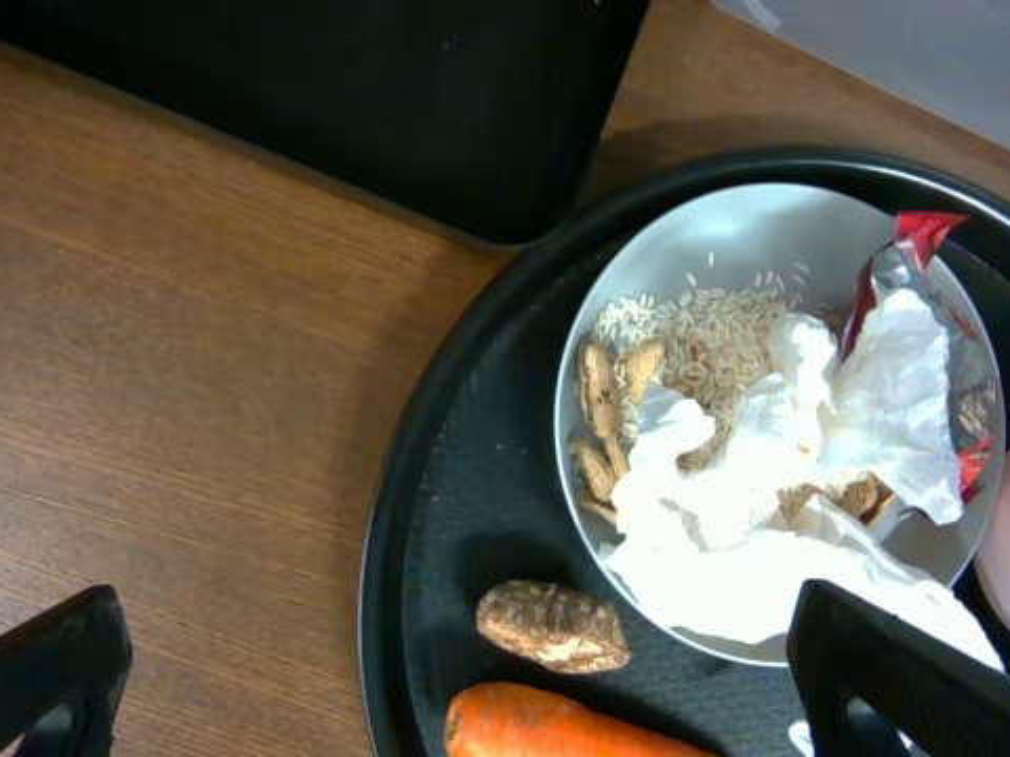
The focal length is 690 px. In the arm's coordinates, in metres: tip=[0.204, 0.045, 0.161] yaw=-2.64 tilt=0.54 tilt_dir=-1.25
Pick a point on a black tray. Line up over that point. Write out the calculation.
Black tray: pixel (470, 522)
Where the gripper would land: (413, 504)
Gap right in the picture ≈ 0.022 m
Gap up in the picture ≈ -0.008 m
Picture right, in the arm's axes = (cos(yaw), sin(yaw)) = (cos(-2.64), sin(-2.64)) = (-0.877, -0.481)
Picture up, in the arm's axes = (-sin(yaw), cos(yaw)) = (0.481, -0.877)
Move = gap right * picture right + gap up * picture up = 0.022 * (-0.877, -0.481) + (-0.008) * (0.481, -0.877) = (-0.023, -0.004) m
Target = tip + move = (0.204, 0.045) + (-0.023, -0.004) = (0.181, 0.041) m
Distance to move = sqrt((-0.023)^2 + (-0.004)^2) = 0.023 m
Lined up already (within 0.02 m)? 0.023 >= 0.02, so no
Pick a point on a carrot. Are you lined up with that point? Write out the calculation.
Carrot: pixel (512, 722)
Where the gripper would land: (413, 504)
Gap right in the picture ≈ 0.036 m
Gap up in the picture ≈ -0.078 m
Picture right, in the arm's axes = (cos(yaw), sin(yaw)) = (cos(-2.64), sin(-2.64)) = (-0.877, -0.481)
Picture up, in the arm's axes = (-sin(yaw), cos(yaw)) = (0.481, -0.877)
Move = gap right * picture right + gap up * picture up = 0.036 * (-0.877, -0.481) + (-0.078) * (0.481, -0.877) = (-0.069, 0.051) m
Target = tip + move = (0.204, 0.045) + (-0.069, 0.051) = (0.135, 0.096) m
Distance to move = sqrt((-0.069)^2 + 0.051^2) = 0.086 m
Lined up (within 0.02 m)? 0.086 >= 0.02, so no
